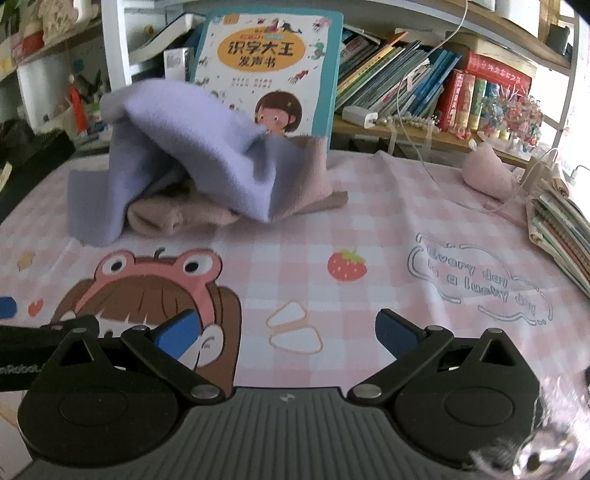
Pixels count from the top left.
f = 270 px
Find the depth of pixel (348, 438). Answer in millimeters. 42
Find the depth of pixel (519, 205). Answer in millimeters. 349
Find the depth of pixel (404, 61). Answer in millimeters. 397
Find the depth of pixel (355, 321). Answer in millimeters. 210
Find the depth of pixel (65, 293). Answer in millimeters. 215
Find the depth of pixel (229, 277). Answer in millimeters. 241
